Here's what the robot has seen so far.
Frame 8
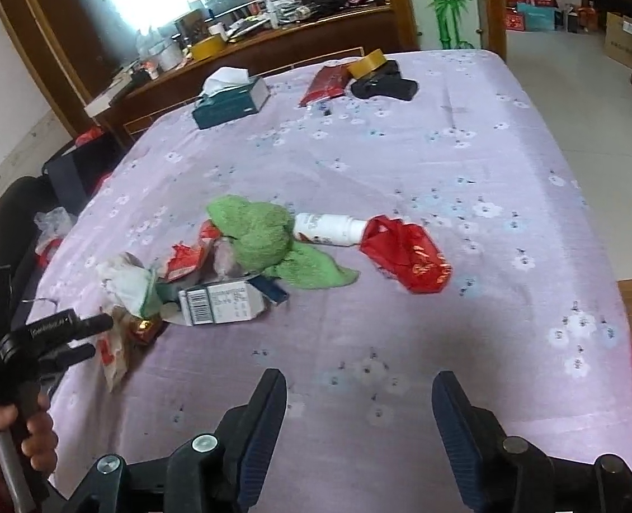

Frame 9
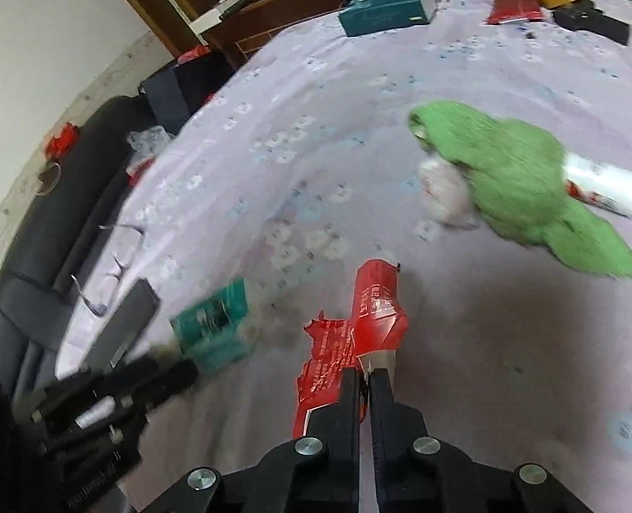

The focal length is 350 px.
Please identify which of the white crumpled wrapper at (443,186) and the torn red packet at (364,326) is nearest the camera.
the torn red packet
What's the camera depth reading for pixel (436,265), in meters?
0.209 m
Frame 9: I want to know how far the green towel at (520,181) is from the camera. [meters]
0.154 m
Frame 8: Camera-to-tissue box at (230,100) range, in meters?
0.619 m
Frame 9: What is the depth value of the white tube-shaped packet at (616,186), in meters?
0.147 m
